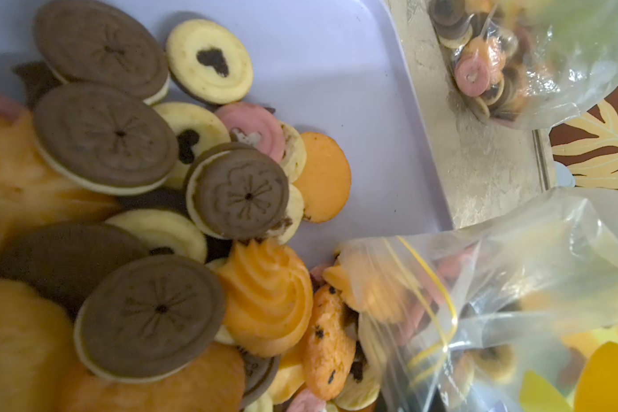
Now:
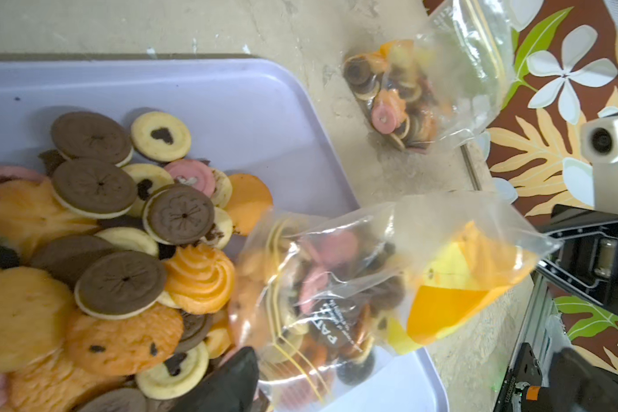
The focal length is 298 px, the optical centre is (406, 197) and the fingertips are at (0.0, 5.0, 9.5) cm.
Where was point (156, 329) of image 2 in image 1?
[207, 392]
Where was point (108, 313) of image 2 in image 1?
[133, 375]
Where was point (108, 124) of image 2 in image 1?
[132, 29]
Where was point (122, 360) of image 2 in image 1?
out of view
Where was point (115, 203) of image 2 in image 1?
[144, 170]
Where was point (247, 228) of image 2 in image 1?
[321, 212]
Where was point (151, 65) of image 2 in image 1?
out of view
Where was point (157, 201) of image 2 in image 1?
[210, 171]
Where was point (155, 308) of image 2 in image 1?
[204, 349]
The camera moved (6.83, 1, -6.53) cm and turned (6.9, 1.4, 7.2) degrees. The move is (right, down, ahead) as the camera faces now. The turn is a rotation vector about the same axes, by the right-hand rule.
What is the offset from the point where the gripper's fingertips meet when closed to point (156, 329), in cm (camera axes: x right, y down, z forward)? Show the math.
Same point in image 1: (207, 392)
Lens distortion: small
Corrected for the turn = (207, 392) rotated by (-6.9, -1.4, -7.2) degrees = (207, 480)
Parallax in y = 480 - 329 = 151 px
Pixels from centre = 480 - 197 = 283 px
Depth = (focal length * move down - pixels from centre * move ahead) / parallax = (298 * 1 - 283 * (-6.53)) / 151 = (298 - (-1847.99)) / 151 = 2145.99 / 151 = 14.2 cm
Right of the camera ~ -12.0 cm
Down from the camera ~ 5.9 cm
From the fingertips = (right, down, depth) - fingertips = (-12.0, 5.9, 14.2) - (0.0, 5.0, 9.5) = (-12.0, 0.9, 4.7) cm
Is that point where the fingertips would close? no
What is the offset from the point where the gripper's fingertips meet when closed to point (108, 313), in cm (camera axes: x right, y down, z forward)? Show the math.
Same point in image 1: (133, 375)
Lens distortion: small
Corrected for the turn = (133, 375) rotated by (-6.9, -1.4, -7.2) degrees = (122, 472)
Parallax in y = 472 - 313 = 159 px
Pixels from centre = 472 - 197 = 275 px
Depth = (focal length * move down - pixels from centre * move ahead) / parallax = (298 * 1 - 275 * (-6.53)) / 159 = (298 - (-1795.75)) / 159 = 2093.75 / 159 = 13.2 cm
Right of the camera ~ -13.2 cm
Down from the camera ~ 4.8 cm
From the fingertips = (right, down, depth) - fingertips = (-13.2, 4.8, 13.2) - (0.0, 5.0, 9.5) = (-13.2, -0.2, 3.7) cm
Is that point where the fingertips would close? no
